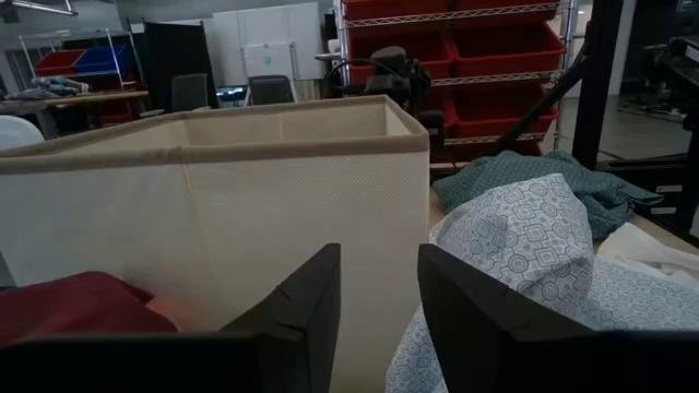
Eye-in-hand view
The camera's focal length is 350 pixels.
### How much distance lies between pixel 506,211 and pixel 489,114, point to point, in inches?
approximately 82 inches

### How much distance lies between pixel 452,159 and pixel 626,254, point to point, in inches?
approximately 68 inches

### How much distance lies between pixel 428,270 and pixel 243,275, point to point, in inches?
approximately 7 inches

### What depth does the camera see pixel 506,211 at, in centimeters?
approximately 16 centimeters

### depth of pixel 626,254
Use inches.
approximately 14 inches

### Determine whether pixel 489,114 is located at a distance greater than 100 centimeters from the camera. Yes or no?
yes

